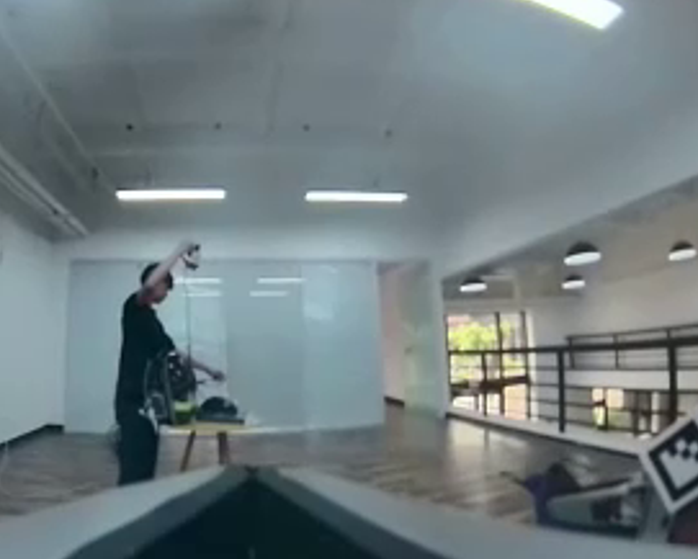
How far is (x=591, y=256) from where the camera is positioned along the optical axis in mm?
4783

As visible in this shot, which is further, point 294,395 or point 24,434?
point 294,395

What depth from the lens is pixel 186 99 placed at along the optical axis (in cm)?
321.1

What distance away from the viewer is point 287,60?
296.7 cm

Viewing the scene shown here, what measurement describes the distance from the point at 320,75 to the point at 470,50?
128.8 centimetres

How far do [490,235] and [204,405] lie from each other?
12.101 feet

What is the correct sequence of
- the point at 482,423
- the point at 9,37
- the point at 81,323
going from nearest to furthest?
the point at 9,37 < the point at 81,323 < the point at 482,423

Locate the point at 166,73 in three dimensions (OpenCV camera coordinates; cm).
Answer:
(-146.7, -179.1, 282.1)

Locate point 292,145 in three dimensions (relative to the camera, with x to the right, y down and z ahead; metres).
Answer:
(-0.579, -1.477, 4.132)

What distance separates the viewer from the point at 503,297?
5.328 m

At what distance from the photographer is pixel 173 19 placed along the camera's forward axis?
7.517ft

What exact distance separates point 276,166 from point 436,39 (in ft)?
7.679

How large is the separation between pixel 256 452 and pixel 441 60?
3968mm

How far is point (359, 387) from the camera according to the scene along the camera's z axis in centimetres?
480.5

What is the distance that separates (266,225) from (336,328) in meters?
1.551

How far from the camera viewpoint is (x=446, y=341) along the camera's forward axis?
517.1cm

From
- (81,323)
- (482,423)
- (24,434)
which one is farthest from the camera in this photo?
(482,423)

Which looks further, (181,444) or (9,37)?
(181,444)

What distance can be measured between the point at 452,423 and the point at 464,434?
49.9cm

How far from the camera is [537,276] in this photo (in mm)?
5531

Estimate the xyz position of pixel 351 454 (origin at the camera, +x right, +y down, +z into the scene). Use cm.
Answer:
(7.6, 165.2, 356.3)

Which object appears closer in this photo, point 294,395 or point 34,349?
point 34,349

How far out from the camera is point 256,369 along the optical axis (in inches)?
173.18
